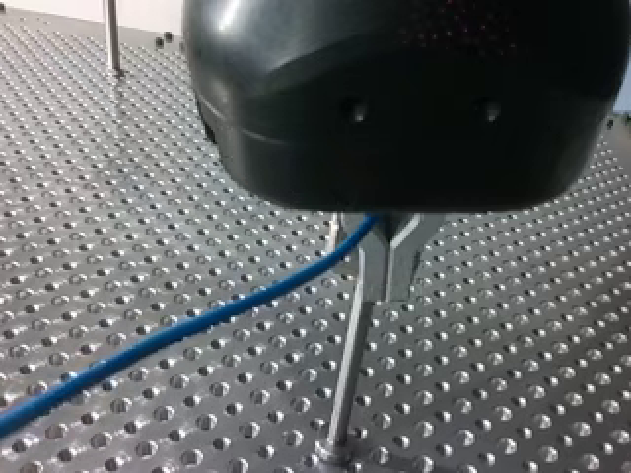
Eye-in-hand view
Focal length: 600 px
**Question:** Please report the distance between the lens and pixel <34, 67>. Reply in plain English.
**Answer:** 614 mm, roughly.

**Question:** Which of pixel <442, 138> and pixel <168, 432> is at the greater distance from the camera? Reply in plain English.
**Answer:** Probably pixel <168, 432>.

**Question:** In terms of distance to the camera, which is greater: pixel <42, 138> or pixel <48, 385>? Reply in plain English.
**Answer:** Pixel <42, 138>, by depth.

